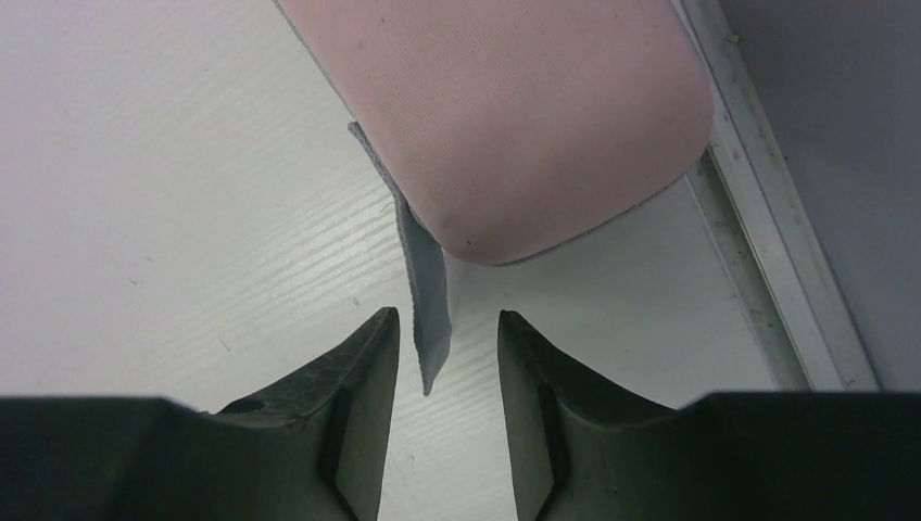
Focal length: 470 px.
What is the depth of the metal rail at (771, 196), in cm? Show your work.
Real span ≈ 1.9 cm
Edges: (735, 211), (794, 187)
Span in the image = √((794 - 735)² + (211 - 187)²) = 64 px
Depth = focal length · real span / span in the image = 470 · 1.9 / 64 = 14.0 cm
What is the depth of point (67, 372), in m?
0.207
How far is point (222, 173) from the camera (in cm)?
16.8
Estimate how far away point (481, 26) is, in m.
0.094
